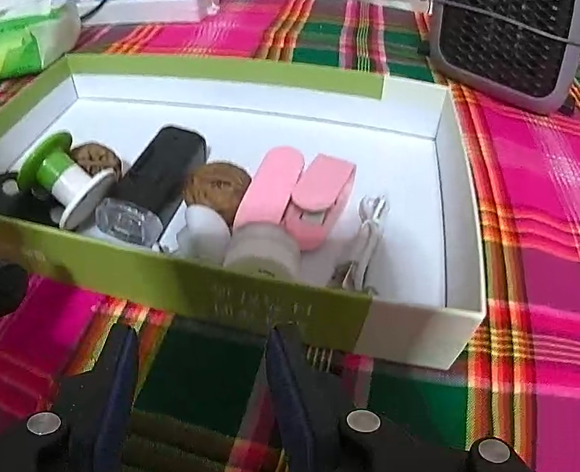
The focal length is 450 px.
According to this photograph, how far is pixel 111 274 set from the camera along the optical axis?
0.153 m

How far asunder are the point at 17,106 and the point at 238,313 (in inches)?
7.28

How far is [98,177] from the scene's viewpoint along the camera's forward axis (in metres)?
0.169

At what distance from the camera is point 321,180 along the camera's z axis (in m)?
0.185

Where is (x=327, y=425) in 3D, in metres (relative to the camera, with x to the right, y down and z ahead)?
(0.009, 0.037, 0.082)

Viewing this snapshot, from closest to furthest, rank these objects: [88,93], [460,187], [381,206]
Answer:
[460,187], [381,206], [88,93]

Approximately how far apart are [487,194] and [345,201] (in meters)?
0.084

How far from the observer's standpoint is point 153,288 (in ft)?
0.500

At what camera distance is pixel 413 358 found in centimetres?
15.1

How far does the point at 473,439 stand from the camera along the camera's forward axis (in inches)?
5.25

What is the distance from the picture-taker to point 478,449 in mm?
74

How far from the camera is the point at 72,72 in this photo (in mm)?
259

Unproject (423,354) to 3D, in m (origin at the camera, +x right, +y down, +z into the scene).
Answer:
(0.048, 0.041, 0.148)

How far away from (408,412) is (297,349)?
60mm

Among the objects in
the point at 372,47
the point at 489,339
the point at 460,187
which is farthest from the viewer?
the point at 372,47

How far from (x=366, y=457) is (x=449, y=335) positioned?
0.241 ft

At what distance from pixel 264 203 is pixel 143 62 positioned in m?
0.141

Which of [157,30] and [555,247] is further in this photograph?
[157,30]

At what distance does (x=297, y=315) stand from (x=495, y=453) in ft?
0.272

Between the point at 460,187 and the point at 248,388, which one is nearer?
the point at 248,388

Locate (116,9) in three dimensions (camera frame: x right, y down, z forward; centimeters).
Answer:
(-16.7, -23.2, 38.7)

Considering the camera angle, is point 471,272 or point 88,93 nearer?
point 471,272

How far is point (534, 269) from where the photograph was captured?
188 mm
